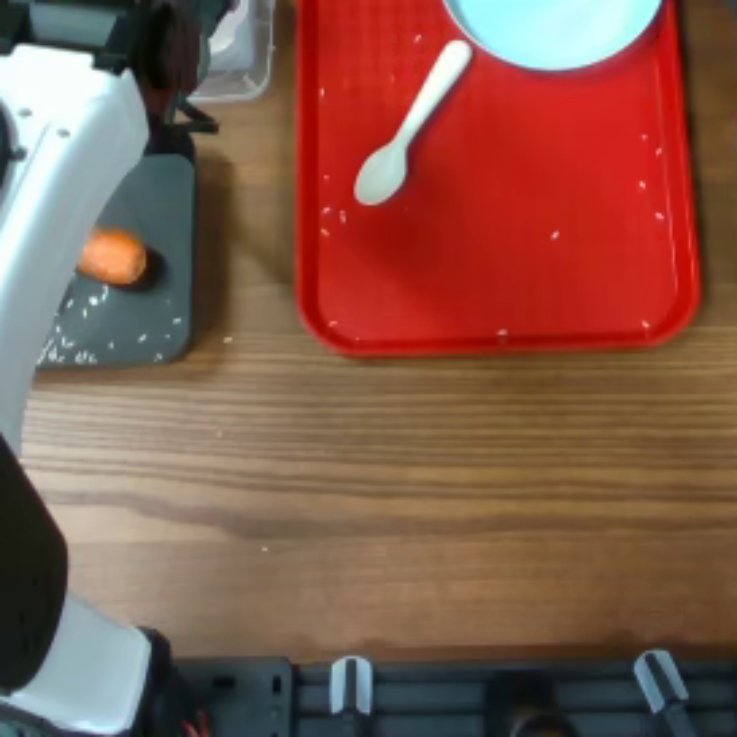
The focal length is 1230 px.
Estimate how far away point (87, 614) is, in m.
0.60
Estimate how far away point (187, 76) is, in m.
0.59
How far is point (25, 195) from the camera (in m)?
0.48
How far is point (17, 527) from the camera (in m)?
0.44
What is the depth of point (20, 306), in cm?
46.7
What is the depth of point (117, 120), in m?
0.53
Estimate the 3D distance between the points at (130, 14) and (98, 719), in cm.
36.3
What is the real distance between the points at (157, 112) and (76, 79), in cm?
6.3
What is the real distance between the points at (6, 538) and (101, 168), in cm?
16.5
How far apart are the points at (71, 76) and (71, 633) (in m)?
0.26
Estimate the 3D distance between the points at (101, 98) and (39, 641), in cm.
21.8
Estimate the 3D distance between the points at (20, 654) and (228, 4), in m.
0.42
